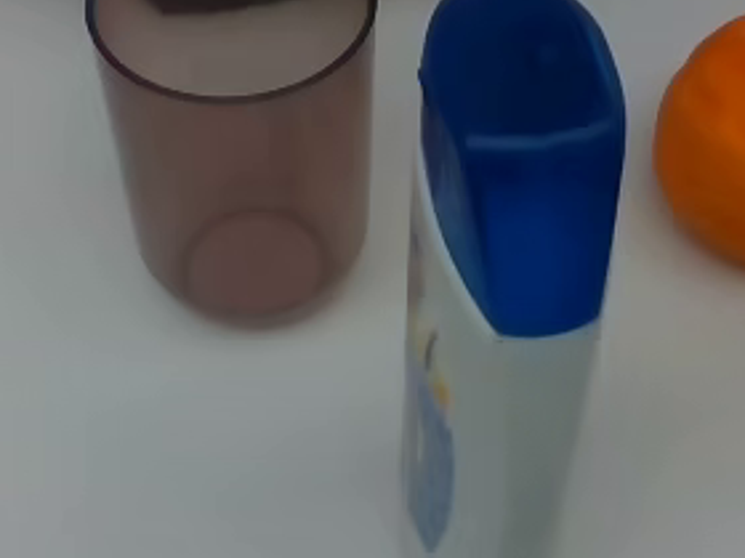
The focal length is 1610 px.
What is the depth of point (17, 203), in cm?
47.2
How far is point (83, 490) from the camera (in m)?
0.417
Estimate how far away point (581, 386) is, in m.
0.302
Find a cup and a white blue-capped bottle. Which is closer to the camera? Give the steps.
Cup: pixel (230, 17), depth ≈ 42.5 cm
White blue-capped bottle: pixel (525, 126), depth ≈ 26.7 cm
Depths: 26.7 < 42.5
Closer to the camera: white blue-capped bottle
